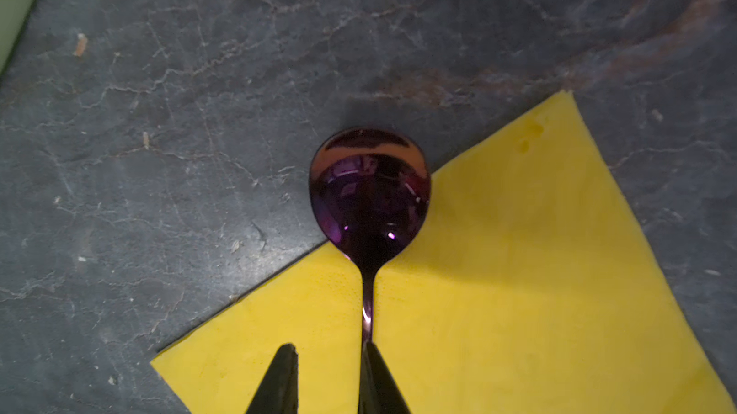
how to center the jaws on the purple plastic spoon located at (367, 194)? left or right, up or down, how much
(in cm)
right: 1.4; up: 4.3
What's the approach-axis offset to the yellow paper napkin located at (515, 308) from the fingertips in cm? Digits only.
2.2
distance left right from fingers to the yellow paper napkin located at (515, 308) in cm?
right: 7.2
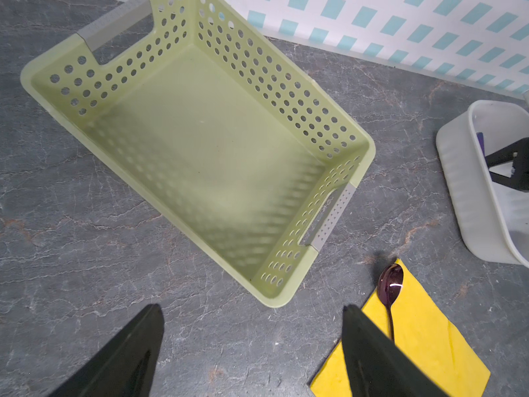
how to center the jaws on the green basket located at (334, 145)? left or right, up or down, how much
(in cm)
right: 11.3; up: 0.8
What's the approach-axis offset to the green basket located at (334, 145) from the fingertips in cm? Digits only.
22.5
